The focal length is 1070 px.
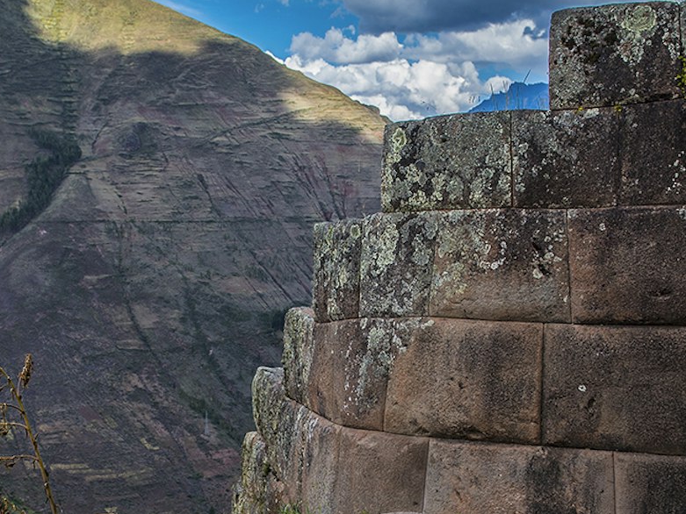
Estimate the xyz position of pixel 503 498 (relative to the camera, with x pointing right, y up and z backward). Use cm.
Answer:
(95, -143, -632)

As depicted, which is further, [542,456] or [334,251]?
[334,251]

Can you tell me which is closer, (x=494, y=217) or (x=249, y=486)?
(x=494, y=217)

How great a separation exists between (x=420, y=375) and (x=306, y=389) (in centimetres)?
163

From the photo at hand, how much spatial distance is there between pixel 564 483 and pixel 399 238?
1.82m

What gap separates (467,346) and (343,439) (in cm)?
110

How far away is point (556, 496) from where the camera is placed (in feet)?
20.4

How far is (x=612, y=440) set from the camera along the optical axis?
20.2ft

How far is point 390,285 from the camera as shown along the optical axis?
6848mm

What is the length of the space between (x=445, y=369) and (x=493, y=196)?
1094 millimetres

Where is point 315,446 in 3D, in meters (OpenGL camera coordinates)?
(-0.19, -1.34, -7.51)

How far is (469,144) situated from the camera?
660 centimetres

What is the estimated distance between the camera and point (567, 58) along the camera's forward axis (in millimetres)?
6332

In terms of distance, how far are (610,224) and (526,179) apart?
0.57 m

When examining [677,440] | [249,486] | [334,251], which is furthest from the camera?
[249,486]

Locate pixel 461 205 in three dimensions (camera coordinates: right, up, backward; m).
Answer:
(0.73, 0.32, -6.65)

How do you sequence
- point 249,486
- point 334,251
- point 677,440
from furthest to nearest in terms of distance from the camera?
point 249,486
point 334,251
point 677,440

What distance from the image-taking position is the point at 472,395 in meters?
6.46

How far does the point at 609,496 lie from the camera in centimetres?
613

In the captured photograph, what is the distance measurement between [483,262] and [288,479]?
2.81 m

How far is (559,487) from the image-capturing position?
6228mm

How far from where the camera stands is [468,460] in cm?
644

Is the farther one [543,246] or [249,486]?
[249,486]
